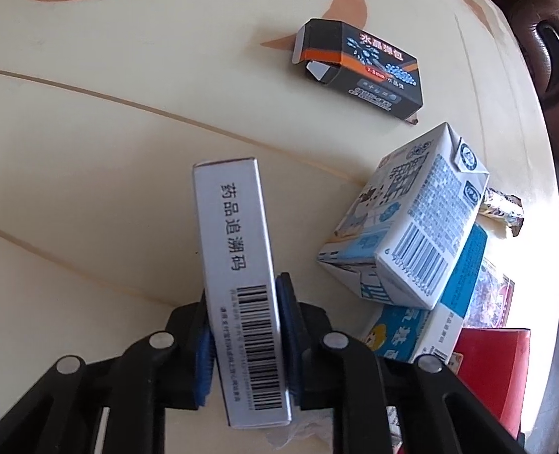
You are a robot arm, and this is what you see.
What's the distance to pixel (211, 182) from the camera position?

Roughly 9 centimeters from the viewpoint.

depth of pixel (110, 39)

Its depth is about 16 centimeters.

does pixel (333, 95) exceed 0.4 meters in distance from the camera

no

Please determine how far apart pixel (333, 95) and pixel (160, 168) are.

~13 centimeters

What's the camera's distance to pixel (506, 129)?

The depth is 28 centimeters.

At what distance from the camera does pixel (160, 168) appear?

Roughly 16 centimeters from the viewpoint.

